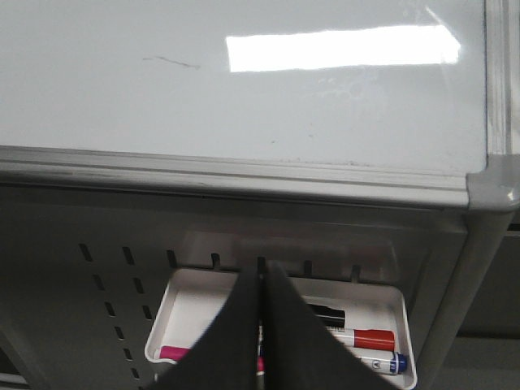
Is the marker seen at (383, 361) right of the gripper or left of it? Confirmed: right.
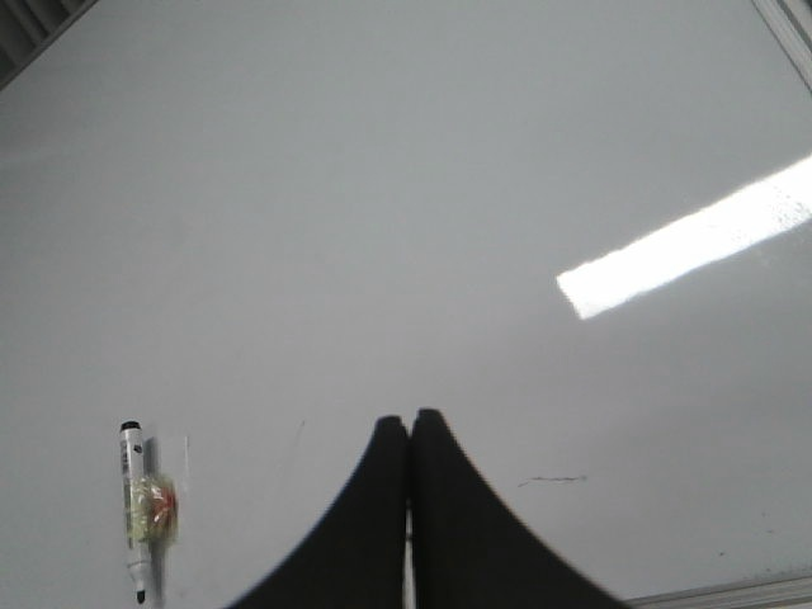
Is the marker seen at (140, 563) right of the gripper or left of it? Confirmed: left.
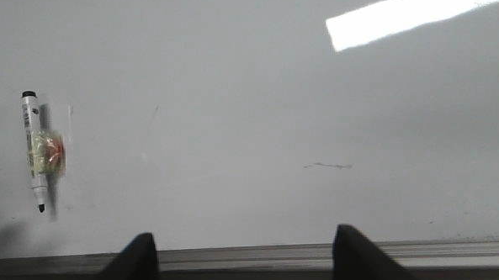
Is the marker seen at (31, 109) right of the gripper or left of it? Confirmed: left.
